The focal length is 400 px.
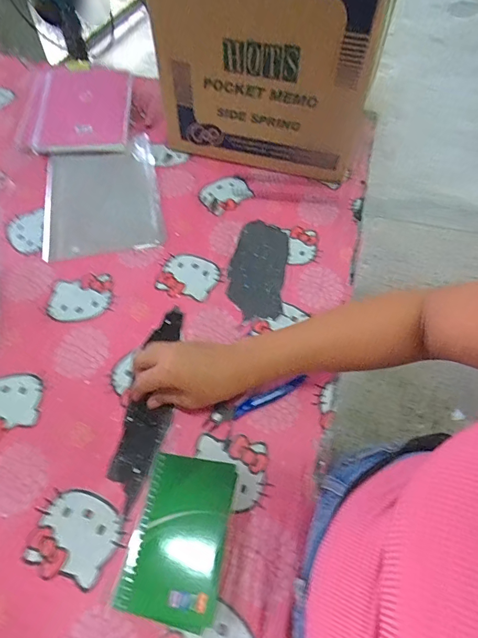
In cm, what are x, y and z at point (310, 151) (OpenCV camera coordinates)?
(10.9, -25.4, 60.5)

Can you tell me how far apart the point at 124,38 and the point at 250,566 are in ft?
6.163

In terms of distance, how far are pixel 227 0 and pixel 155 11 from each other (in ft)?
0.337

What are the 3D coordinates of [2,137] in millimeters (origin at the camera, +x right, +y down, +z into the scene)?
(-415, -319, 698)

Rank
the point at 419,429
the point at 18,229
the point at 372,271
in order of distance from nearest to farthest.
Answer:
the point at 18,229 → the point at 419,429 → the point at 372,271

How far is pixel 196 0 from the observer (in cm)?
48.8

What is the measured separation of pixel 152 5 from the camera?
1.693 ft

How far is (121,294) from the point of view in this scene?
521 millimetres

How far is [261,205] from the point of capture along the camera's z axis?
1.999ft

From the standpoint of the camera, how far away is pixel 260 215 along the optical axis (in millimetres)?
593

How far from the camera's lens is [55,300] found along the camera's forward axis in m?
0.514

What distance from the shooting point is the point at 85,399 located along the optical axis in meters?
0.443

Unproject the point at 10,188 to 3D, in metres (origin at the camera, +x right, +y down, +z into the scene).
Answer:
(-0.368, -0.210, 0.640)

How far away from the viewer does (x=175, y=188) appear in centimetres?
63.7

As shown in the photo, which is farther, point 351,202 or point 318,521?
point 351,202

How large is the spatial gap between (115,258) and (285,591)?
1.429 ft

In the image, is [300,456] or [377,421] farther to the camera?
[377,421]

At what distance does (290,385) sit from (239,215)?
282 mm

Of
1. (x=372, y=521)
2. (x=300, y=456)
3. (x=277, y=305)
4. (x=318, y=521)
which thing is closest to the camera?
(x=372, y=521)

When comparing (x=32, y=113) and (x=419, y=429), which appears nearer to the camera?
(x=32, y=113)

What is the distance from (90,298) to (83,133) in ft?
1.160

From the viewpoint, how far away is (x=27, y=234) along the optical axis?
1.902 ft

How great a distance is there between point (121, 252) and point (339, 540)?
438 mm
